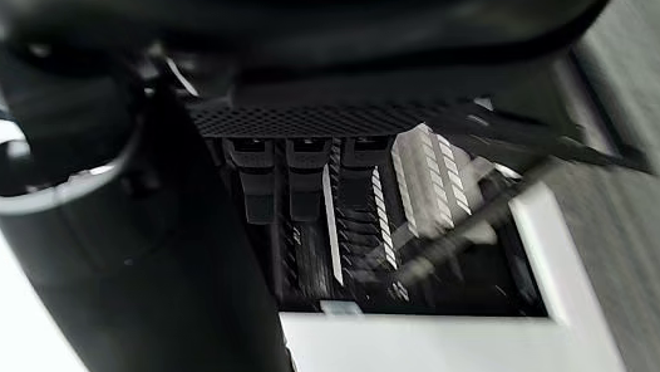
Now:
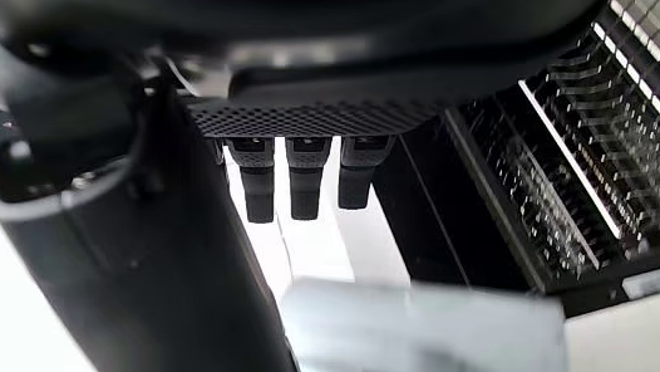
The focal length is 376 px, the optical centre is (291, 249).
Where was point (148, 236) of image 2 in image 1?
on the gripper
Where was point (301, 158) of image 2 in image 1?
on the gripper
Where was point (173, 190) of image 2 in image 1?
on the gripper
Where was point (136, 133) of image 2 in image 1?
on the gripper
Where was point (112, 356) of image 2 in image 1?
on the gripper
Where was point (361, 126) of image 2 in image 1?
on the gripper
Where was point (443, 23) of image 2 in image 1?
on the gripper
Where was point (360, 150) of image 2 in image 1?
on the gripper
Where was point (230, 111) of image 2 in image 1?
on the gripper
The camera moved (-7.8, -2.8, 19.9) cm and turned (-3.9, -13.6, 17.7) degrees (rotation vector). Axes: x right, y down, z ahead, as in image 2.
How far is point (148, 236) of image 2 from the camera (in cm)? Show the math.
Match in image 1: it moves with the camera, so can't triangulate
Estimated depth ≈ 5.1 cm
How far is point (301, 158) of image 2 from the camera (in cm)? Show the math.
Match in image 1: it moves with the camera, so can't triangulate
Estimated depth ≈ 13.5 cm
